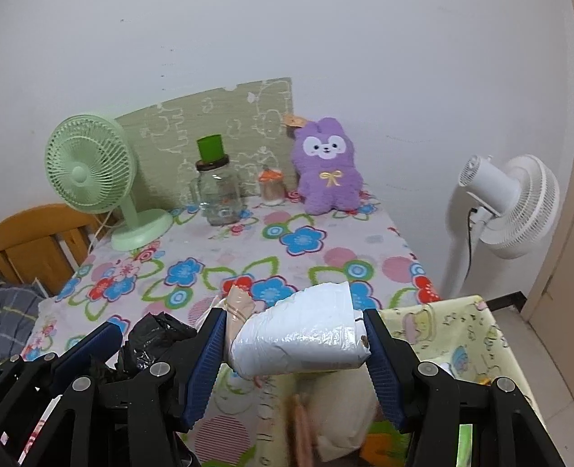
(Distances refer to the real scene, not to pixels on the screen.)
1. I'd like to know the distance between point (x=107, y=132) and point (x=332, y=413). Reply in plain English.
About 53.5 cm apart.
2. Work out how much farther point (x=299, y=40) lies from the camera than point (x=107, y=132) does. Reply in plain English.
It's 11.0 cm farther away.
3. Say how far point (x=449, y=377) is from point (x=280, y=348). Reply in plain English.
Around 6.2 cm.
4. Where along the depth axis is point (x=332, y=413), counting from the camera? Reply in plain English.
It's 16.4 cm away.
